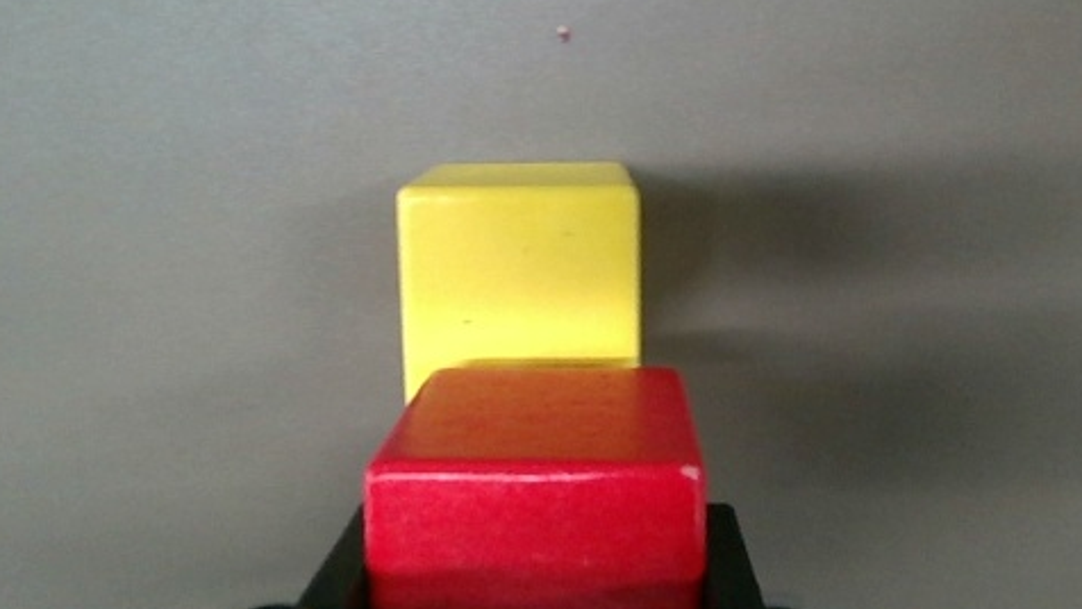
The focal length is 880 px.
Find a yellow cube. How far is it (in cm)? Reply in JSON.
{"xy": [517, 264], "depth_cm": 17.3}
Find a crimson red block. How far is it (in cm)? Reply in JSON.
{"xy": [535, 560], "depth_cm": 12.7}
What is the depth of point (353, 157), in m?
0.216
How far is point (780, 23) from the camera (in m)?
0.213
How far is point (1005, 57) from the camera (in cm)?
21.6
